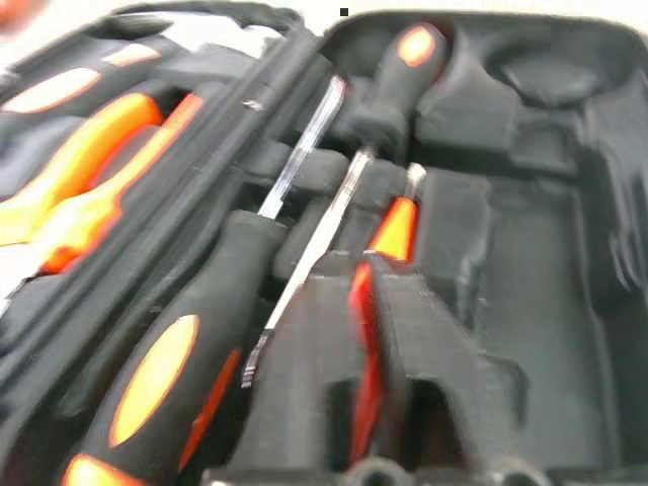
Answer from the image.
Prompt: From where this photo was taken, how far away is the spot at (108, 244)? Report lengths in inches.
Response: 4.5 in

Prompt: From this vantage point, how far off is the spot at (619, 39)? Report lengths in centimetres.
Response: 16.2 cm

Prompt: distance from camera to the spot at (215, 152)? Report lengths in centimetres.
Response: 13.9 cm

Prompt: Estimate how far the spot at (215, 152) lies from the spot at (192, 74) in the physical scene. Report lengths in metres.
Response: 0.069 m

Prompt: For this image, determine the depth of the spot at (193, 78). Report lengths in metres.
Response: 0.183 m

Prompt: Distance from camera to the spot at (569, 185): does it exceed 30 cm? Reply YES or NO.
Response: NO

